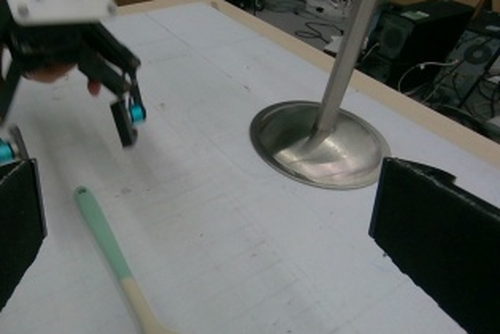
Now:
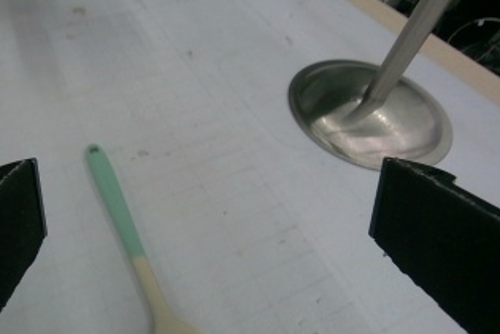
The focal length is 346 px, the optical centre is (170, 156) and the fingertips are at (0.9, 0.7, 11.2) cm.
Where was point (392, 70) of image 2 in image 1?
[331, 104]
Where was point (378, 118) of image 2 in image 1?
[329, 147]
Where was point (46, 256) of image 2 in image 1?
[43, 285]
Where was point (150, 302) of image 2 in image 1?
[140, 317]
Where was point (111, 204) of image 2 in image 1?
[100, 236]
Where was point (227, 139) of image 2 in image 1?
[199, 173]
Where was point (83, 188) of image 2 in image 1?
[73, 224]
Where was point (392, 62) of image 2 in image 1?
[330, 98]
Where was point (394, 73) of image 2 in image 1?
[333, 105]
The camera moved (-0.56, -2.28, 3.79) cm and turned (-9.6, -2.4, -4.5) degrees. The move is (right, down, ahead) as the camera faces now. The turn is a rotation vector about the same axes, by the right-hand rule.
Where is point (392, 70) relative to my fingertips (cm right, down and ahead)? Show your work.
Match in image 1: (331, 104)
Lens distortion: small, but the parallax is too slight for a reliable depth
Depth ~ 28.4 cm
Right of the camera ~ 18.4 cm
Down from the camera ~ -7.1 cm
From the fingertips = (right, down, depth) - fingertips = (18.4, -7.1, 28.4) - (0.9, 0.7, 11.2) = (17.5, -7.8, 17.2) cm
If I closed now, would that point be between the fingertips? no
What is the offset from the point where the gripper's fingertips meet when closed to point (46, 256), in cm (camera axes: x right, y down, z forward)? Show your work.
Match in image 1: (43, 285)
Lens distortion: small
Corrected for the turn = (43, 285) rotated by (9.6, 2.4, 4.5) degrees = (57, 212)
Shift in y = 212 - 256 = -44 px
Pixels from centre = 212 - 156 = 56 px
Depth = (focal length * move down - pixels from centre * move ahead) / shift = (346 * (-2.28) - 56 * 3.79) / (-44) = (-788.88 - 212.24) / (-44) = -1001.12 / (-44) = 22.8 cm
Right of the camera = (x - centre x) * depth / focal length = (46 - 170) * 22.8 / 346 = -8.2 cm
Down from the camera = (y - centre y) * depth / focal length = (256 - 156) * 22.8 / 346 = 6.6 cm
From the fingertips = (right, down, depth) - fingertips = (-8.2, 6.6, 22.8) - (0.9, 0.7, 11.2) = (-9.1, 5.9, 11.6) cm
If I closed now, would that point be between the fingertips? no
